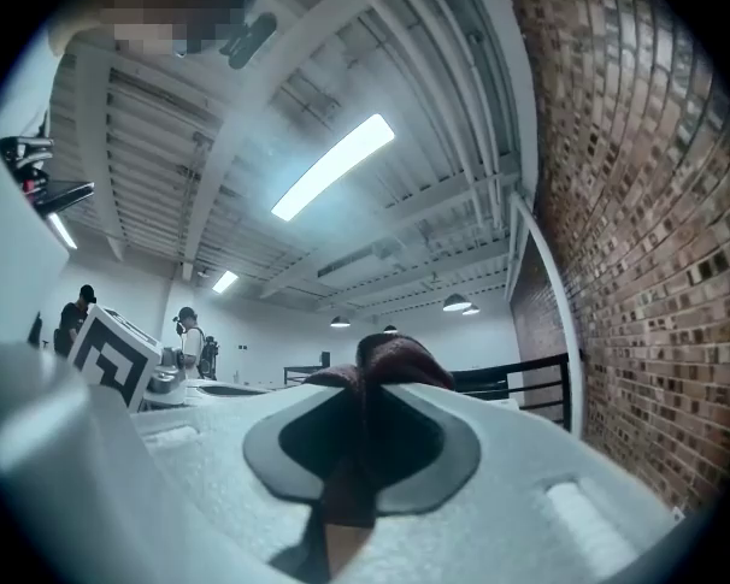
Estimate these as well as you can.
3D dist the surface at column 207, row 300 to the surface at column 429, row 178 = 496 cm
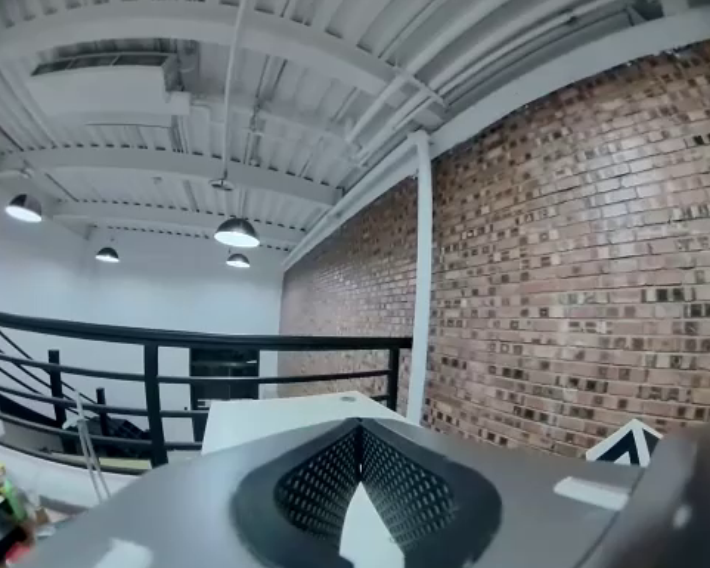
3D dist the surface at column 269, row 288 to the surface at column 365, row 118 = 502 cm
